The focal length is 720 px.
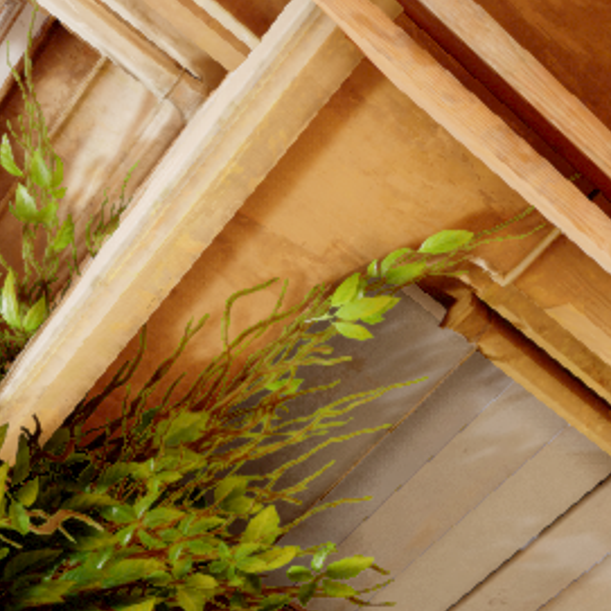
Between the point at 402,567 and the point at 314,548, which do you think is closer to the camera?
the point at 314,548

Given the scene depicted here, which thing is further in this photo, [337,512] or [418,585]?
[418,585]

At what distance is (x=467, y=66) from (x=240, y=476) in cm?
129

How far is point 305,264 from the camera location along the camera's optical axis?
2003 mm

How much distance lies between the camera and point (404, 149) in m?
1.93

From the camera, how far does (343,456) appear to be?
247cm

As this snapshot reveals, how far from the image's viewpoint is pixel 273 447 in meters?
2.20

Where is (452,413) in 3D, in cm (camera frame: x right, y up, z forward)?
(47, -37, 259)

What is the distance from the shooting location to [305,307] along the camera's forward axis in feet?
6.73

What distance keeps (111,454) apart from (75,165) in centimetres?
87

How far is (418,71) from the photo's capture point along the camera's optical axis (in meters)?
1.63

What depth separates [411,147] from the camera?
194cm

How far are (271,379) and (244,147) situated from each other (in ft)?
2.29

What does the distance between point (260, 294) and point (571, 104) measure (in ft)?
2.79

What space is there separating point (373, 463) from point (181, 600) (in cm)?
81

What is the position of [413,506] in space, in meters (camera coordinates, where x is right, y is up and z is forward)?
(0.36, -0.72, 2.72)

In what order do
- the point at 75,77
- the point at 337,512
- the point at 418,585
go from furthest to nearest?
1. the point at 418,585
2. the point at 337,512
3. the point at 75,77

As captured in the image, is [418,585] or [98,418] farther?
[418,585]

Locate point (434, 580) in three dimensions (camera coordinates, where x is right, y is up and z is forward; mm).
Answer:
(458, -1036, 2874)

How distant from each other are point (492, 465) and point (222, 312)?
1.24 meters

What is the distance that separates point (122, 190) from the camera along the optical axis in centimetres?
185

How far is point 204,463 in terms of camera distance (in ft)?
7.12

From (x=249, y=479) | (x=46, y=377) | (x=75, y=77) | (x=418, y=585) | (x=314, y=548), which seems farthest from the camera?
(x=418, y=585)
